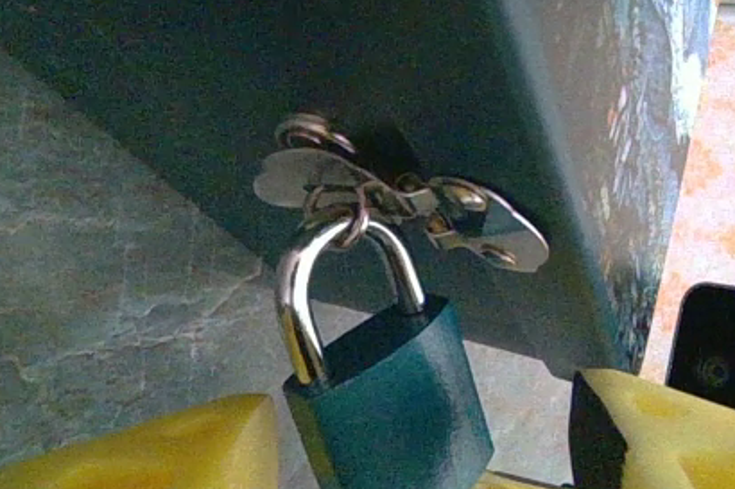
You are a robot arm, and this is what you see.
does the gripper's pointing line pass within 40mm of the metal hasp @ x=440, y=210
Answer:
Yes.
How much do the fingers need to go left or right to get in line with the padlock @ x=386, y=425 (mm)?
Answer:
4mm to the left to line up with the padlock @ x=386, y=425.
